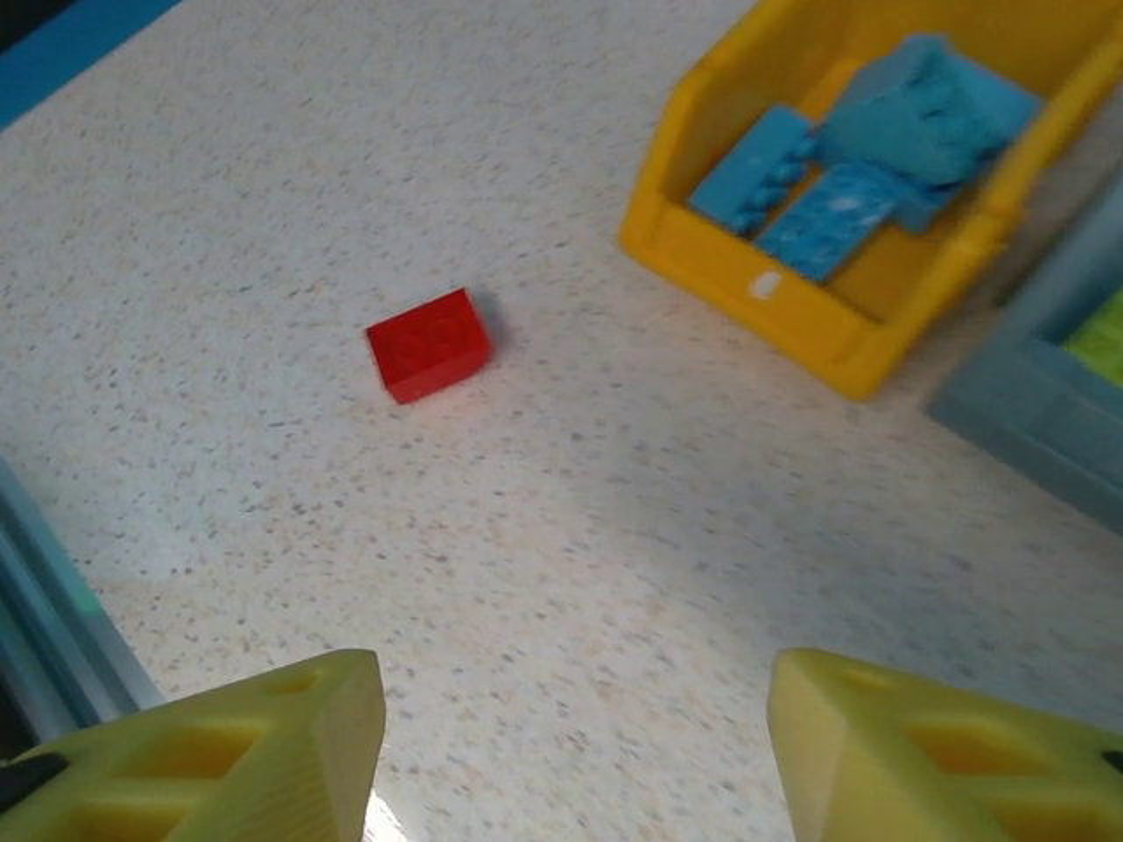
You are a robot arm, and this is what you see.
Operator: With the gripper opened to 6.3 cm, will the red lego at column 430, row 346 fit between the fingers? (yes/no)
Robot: Yes
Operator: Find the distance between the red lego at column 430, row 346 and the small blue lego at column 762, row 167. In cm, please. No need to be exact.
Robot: 16 cm
